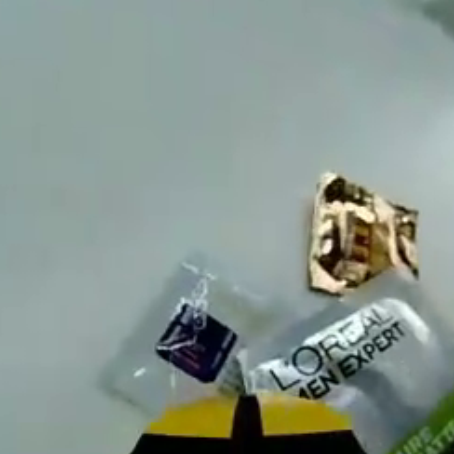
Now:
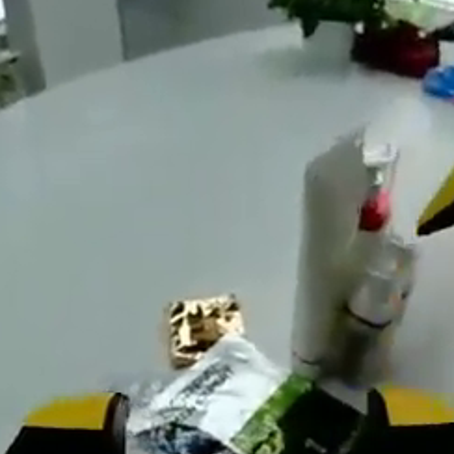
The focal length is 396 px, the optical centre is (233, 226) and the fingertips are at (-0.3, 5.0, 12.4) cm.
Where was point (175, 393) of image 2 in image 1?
[322, 334]
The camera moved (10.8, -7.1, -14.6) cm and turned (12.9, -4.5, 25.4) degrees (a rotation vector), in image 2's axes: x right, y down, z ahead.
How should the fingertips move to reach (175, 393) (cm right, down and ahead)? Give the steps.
Same point in image 1: (322, 334)
Lens distortion: large, but it mostly cancels out here
Without the rotation = (322, 334) rotated by (-12.9, 4.5, -25.4) degrees = (426, 376)
Shift in x = 426 - 175 = 251 px
Pixels from centre = 426 - 233 = 193 px
Depth = (focal length * move right - pixels from centre * move ahead) / shift = (396 * 10.8 - 193 * (-14.6)) / 251 = (4276.8 - (-2817.8)) / 251 = 7094.6 / 251 = 28.3 cm
Right of the camera: about -4.4 cm
Down from the camera: about 12.8 cm
From the fingertips = (right, down, depth) - fingertips = (-4.4, 12.8, 28.3) - (-0.3, 5.0, 12.4) = (-4.1, 7.8, 15.9) cm
Between the fingers? no
